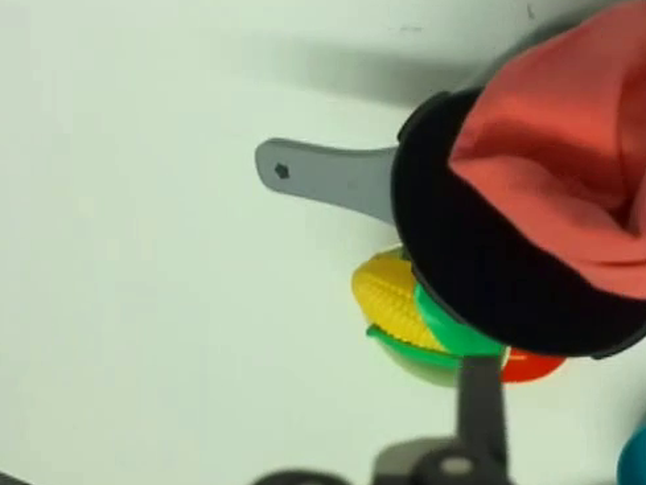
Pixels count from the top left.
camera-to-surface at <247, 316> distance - 59.9 cm
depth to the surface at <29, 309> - 72.3 cm
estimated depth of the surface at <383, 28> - 43.7 cm
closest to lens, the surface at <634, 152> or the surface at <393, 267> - the surface at <634, 152>
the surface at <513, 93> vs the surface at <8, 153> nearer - the surface at <513, 93>
